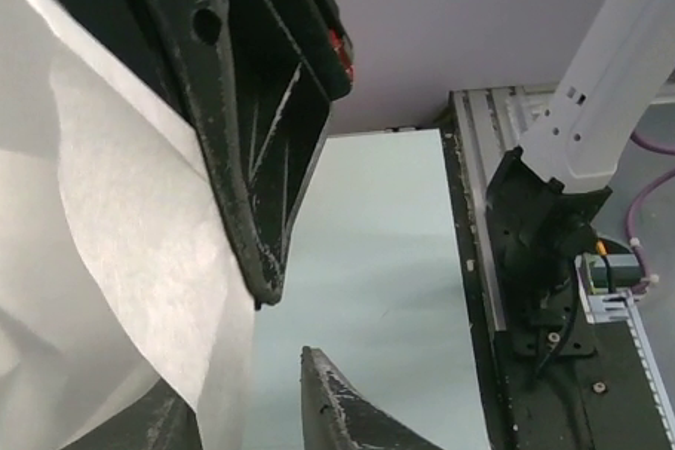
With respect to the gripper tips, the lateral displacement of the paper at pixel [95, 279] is three centimetres left.
